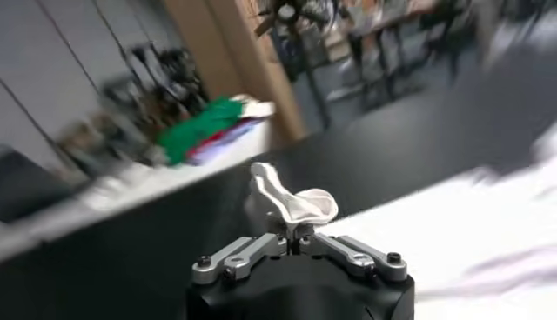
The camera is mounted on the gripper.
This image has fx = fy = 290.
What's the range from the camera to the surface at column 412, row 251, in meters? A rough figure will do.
0.27

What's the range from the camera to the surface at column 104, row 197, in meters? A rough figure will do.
0.82

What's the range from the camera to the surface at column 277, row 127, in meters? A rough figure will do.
1.11

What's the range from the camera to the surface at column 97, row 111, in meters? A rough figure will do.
3.92

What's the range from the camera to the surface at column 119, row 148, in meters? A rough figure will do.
2.46

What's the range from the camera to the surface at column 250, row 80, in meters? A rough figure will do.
1.29

